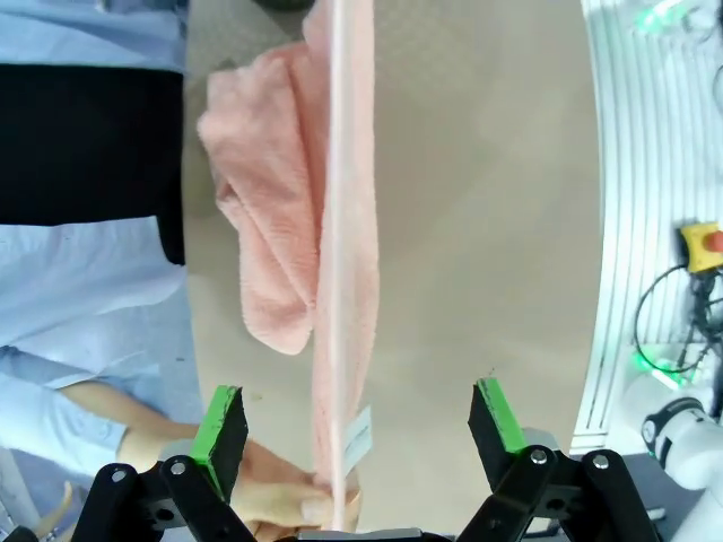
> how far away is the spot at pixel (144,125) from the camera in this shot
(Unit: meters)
0.479 meters
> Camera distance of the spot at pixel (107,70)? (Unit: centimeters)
39.3 centimeters
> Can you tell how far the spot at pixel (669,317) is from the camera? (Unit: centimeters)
61.2 centimeters
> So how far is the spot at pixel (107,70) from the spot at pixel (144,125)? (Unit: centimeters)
10.1 centimeters
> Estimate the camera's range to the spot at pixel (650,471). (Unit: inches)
56.7 inches
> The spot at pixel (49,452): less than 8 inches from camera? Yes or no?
no
